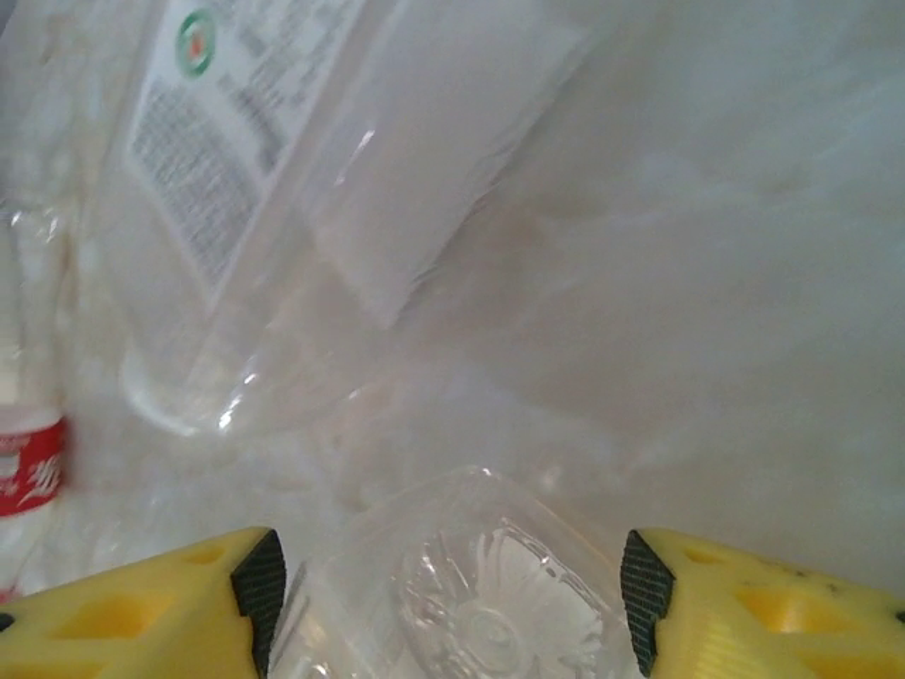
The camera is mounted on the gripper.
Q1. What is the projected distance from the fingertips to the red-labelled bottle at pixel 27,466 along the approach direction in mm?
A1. 166 millimetres

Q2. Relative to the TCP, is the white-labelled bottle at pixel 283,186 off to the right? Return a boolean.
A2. false

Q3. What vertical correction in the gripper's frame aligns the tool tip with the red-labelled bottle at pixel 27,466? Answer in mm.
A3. down by 111 millimetres

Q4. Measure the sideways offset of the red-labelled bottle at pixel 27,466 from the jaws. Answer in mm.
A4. left by 225 millimetres

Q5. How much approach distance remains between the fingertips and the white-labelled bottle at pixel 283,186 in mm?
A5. 34 millimetres

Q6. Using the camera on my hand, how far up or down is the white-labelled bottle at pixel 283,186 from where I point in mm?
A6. up by 55 millimetres

